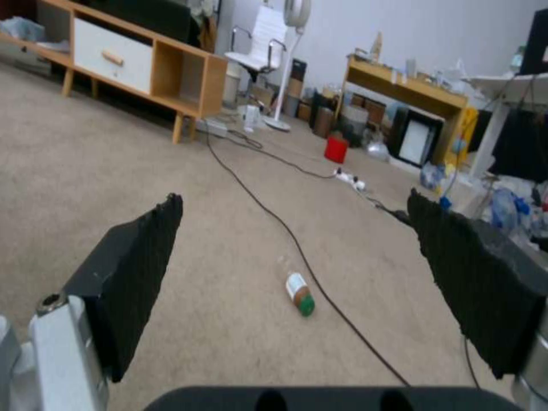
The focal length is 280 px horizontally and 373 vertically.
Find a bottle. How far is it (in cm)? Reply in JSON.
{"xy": [299, 292], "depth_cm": 68.1}
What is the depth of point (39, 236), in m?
0.641
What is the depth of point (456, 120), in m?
3.048
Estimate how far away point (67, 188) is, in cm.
83.2
